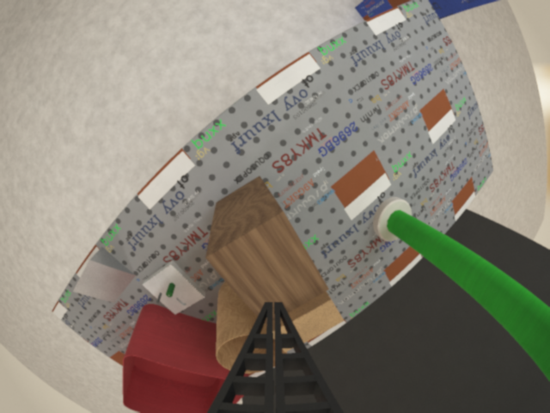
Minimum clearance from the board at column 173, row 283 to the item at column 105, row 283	1.9 cm
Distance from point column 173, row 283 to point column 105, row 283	14.4 cm
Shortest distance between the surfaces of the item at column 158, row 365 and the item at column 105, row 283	5.2 cm
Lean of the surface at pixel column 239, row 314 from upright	0 deg
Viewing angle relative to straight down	21 deg
